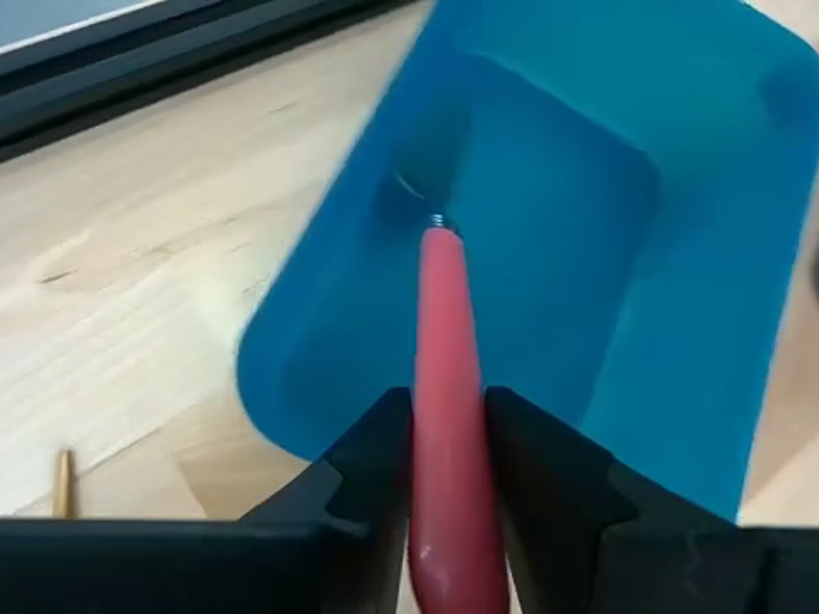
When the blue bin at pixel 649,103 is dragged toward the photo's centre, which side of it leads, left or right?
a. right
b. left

b

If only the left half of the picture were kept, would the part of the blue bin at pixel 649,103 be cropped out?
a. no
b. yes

b

